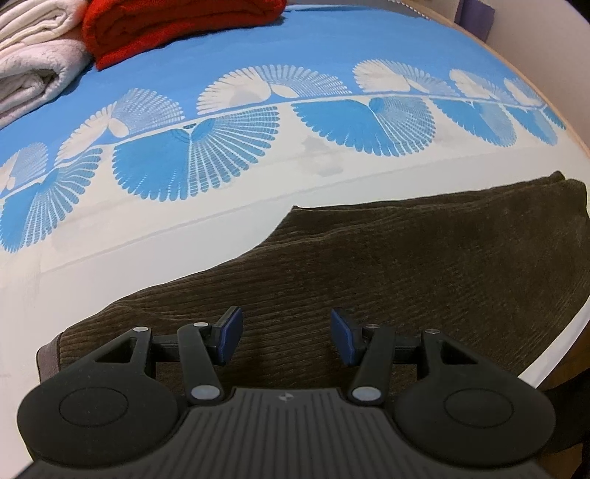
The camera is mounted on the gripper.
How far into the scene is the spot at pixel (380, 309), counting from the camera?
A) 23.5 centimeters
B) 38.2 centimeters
A

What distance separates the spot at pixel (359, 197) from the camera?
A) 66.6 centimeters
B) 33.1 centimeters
B

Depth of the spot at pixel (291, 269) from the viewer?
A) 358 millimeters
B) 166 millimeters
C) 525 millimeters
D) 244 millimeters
D

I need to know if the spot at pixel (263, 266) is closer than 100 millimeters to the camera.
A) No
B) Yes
A

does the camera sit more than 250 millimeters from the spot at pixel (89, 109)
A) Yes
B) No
A

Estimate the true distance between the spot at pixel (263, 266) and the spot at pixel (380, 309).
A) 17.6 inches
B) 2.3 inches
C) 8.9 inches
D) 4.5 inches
D

